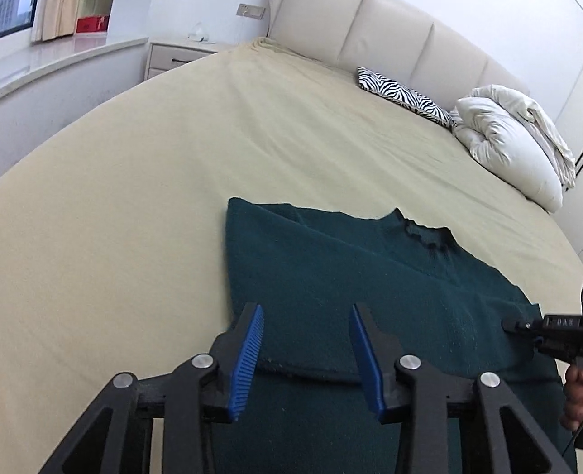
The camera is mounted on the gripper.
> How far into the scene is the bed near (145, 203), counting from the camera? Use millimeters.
The depth is 213mm.
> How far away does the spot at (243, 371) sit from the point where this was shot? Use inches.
It's roughly 3.2in from the lens.
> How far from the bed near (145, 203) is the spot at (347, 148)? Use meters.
I'd say 0.353m.
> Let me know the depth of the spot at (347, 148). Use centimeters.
About 46.1cm from the camera.
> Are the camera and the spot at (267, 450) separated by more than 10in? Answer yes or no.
no
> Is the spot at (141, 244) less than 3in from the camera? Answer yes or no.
no
